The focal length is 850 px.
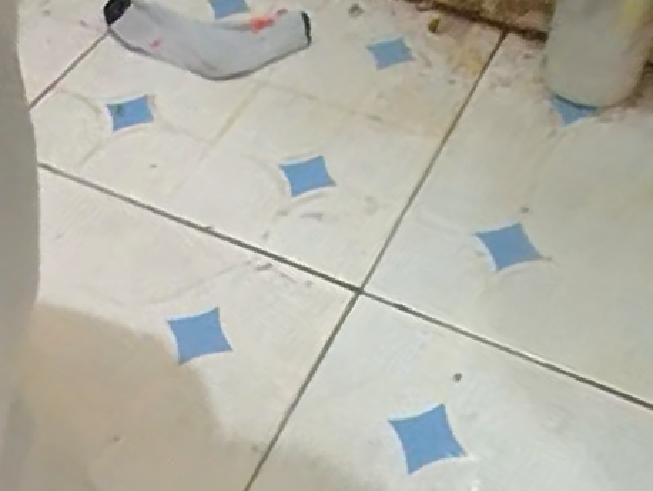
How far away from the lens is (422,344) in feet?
1.693

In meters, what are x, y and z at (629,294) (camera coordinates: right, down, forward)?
(0.188, 0.031, 0.537)

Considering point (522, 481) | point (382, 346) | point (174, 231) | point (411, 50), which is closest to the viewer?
point (522, 481)

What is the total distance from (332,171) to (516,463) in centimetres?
24.0

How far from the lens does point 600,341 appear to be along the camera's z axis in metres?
0.514

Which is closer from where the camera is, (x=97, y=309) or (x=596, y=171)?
(x=97, y=309)

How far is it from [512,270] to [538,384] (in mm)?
81

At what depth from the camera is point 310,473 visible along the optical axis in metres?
0.465

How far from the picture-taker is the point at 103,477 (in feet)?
1.522

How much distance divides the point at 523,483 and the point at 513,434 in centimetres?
2.8

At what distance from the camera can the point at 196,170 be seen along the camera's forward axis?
0.609m

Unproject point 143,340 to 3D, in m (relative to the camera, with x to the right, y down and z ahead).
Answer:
(-0.111, 0.057, 0.511)

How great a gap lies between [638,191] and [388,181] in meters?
0.172

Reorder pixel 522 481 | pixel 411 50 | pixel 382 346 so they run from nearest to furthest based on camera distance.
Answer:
1. pixel 522 481
2. pixel 382 346
3. pixel 411 50

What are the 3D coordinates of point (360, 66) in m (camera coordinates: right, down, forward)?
(0.027, -0.143, 0.678)

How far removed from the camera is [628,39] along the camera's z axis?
616 millimetres

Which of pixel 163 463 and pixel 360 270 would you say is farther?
pixel 360 270

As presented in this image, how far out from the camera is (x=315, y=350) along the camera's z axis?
0.515 meters

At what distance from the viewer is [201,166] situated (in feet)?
2.009

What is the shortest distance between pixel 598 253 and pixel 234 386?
0.823ft

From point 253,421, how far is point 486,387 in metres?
0.136

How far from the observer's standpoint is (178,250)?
561mm
